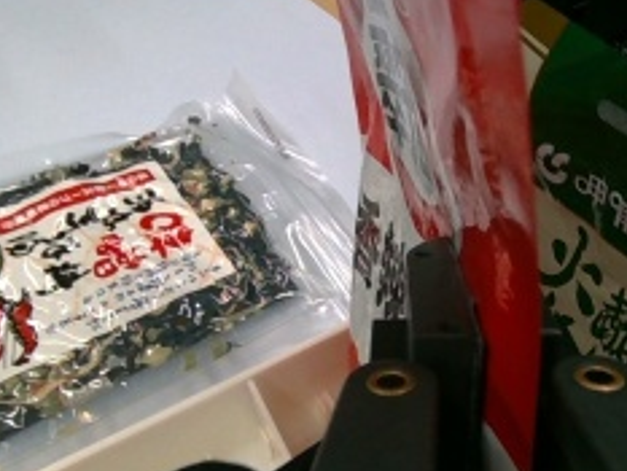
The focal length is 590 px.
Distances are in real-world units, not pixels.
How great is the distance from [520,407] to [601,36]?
1.816 metres

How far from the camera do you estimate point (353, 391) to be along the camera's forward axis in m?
0.069

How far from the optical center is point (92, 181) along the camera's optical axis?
1.107 ft

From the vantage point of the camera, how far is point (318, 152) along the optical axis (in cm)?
37.2

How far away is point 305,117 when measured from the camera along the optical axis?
0.398m

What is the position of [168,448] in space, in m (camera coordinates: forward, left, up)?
(0.209, 0.049, -0.073)

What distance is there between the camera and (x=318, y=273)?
0.294 metres

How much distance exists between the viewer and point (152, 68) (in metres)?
0.441

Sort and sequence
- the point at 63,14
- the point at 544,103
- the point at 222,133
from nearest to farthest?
the point at 544,103 → the point at 222,133 → the point at 63,14

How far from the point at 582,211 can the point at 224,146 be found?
249 mm

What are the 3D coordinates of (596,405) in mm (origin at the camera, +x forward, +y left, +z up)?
(62, -32, -19)

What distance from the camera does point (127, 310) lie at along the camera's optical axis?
279 mm

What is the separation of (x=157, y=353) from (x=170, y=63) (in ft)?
0.832

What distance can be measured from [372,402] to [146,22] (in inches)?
18.78

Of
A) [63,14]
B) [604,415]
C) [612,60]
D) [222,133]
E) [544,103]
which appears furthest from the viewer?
[63,14]

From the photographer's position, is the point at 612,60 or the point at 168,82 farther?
the point at 168,82

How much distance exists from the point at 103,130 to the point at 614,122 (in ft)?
1.097

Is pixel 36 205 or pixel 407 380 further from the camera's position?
pixel 36 205

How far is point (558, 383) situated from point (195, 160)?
308mm

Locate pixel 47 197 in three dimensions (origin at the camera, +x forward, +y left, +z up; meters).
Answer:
(0.325, 0.133, 0.019)

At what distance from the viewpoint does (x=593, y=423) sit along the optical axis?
0.059 m

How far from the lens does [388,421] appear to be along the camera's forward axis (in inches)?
2.48

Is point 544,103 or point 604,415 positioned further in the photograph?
point 544,103
